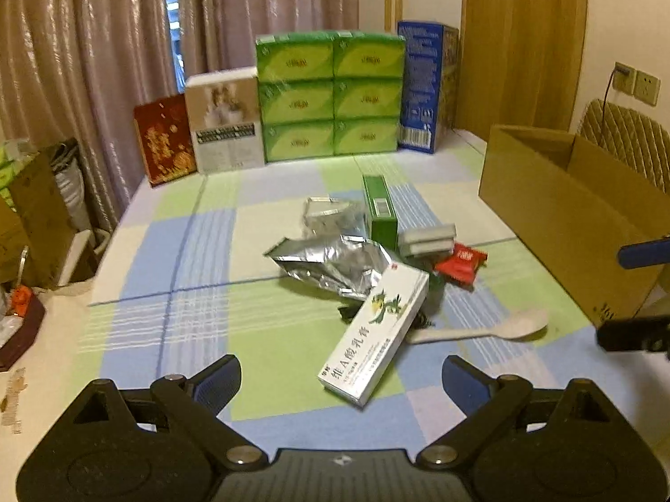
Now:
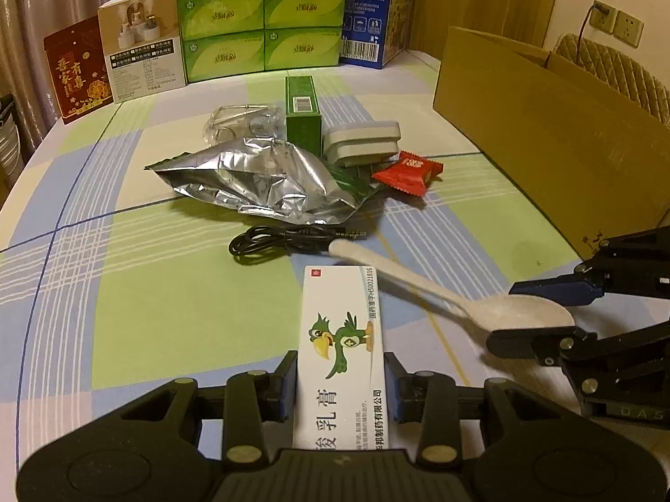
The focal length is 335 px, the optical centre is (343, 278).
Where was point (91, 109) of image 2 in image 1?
[177, 178]
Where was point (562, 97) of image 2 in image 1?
[579, 196]
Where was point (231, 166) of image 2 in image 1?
[333, 260]
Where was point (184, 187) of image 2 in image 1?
[295, 272]
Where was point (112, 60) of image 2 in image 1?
[198, 136]
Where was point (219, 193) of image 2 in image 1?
[322, 278]
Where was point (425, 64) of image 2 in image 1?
[470, 145]
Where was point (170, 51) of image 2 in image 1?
[252, 133]
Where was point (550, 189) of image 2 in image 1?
[569, 269]
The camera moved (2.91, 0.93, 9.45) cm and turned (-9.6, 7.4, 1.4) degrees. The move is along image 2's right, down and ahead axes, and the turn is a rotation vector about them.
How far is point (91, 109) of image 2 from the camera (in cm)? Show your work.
Match in image 1: (177, 178)
Lens distortion: too large to triangulate
Depth by eye ≈ 37.9 cm
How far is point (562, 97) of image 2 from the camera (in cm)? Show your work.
Match in image 1: (579, 196)
Lens distortion: too large to triangulate
Depth by eye ≈ 20.9 cm
